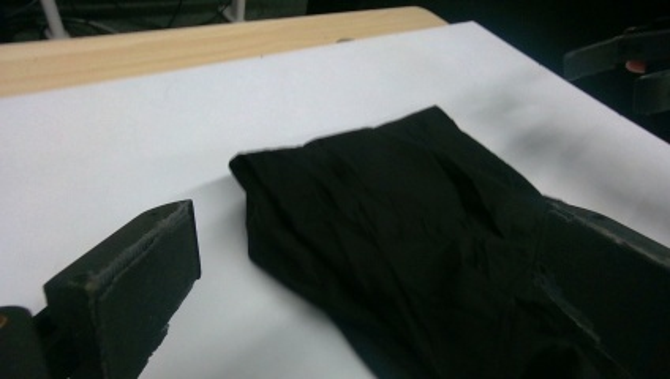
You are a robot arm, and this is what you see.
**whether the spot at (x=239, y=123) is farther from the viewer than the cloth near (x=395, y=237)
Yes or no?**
Yes

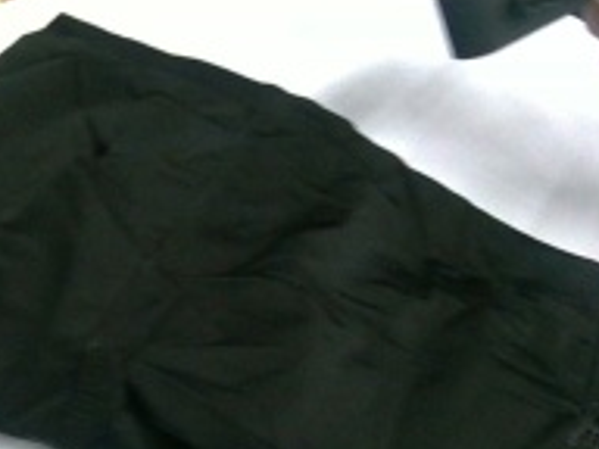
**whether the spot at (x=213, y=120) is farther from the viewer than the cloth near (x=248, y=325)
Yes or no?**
Yes

